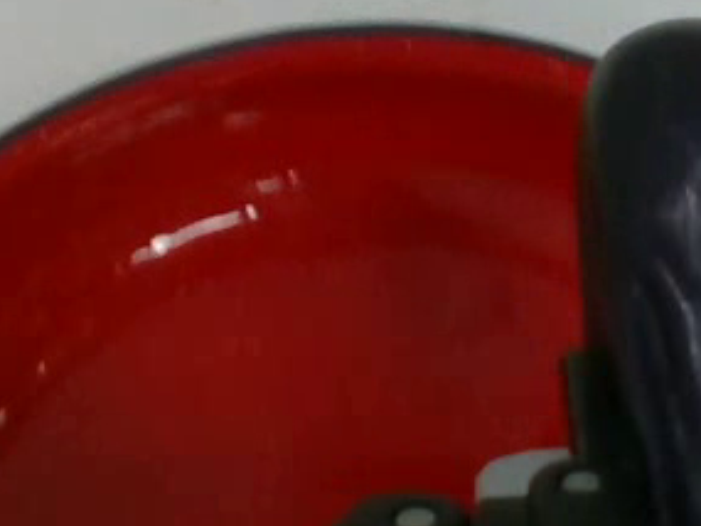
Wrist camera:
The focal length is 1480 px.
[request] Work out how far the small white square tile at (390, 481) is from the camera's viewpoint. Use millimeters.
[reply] Not in frame.
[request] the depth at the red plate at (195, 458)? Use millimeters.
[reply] 298 millimeters.
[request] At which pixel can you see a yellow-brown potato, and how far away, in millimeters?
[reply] Can't see any yellow-brown potato.
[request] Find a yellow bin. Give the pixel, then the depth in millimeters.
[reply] No yellow bin visible.
